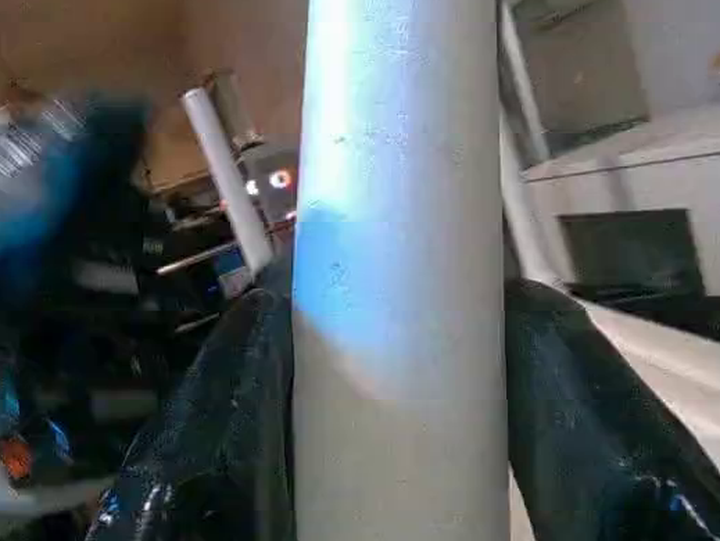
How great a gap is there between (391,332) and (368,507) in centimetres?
2.6

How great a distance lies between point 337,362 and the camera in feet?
0.282

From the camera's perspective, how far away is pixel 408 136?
92 millimetres

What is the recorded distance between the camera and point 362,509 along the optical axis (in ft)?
0.266

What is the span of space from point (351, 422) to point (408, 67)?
0.060 meters

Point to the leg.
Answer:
[401,280]

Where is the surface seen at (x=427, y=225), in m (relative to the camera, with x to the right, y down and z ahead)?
(0.011, -0.007, 0.089)

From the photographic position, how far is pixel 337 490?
82 millimetres

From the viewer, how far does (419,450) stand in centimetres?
8.2

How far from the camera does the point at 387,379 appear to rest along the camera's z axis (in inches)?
3.30

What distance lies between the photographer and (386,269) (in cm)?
8.8

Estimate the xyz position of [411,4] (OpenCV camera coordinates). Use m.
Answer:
(0.009, -0.047, 0.098)

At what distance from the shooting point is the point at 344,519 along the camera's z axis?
3.20 inches
